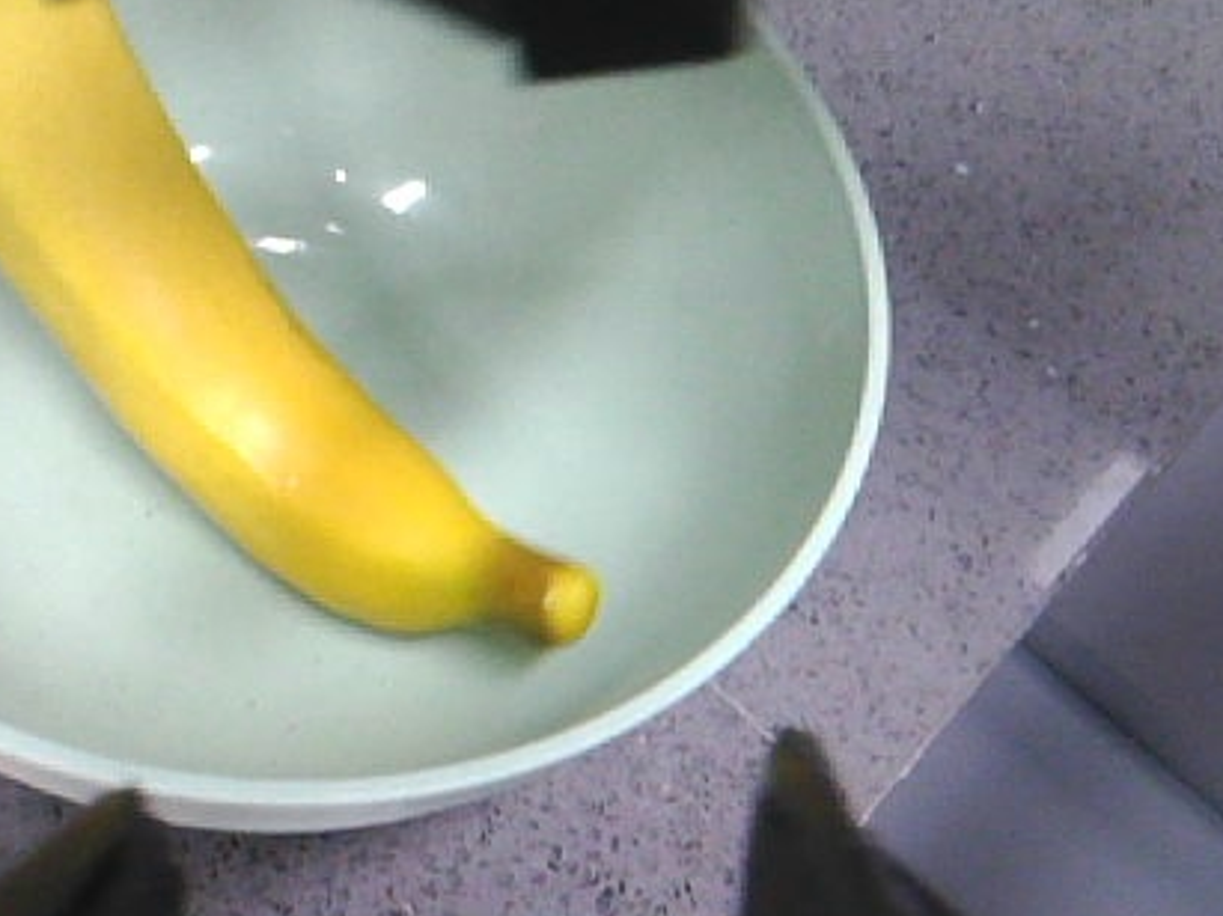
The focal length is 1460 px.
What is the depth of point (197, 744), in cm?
25.7
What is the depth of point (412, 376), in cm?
30.9
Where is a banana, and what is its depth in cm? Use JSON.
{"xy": [19, 87], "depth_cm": 23.3}
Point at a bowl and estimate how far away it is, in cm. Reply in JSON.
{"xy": [605, 284], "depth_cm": 29.4}
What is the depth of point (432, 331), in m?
0.312
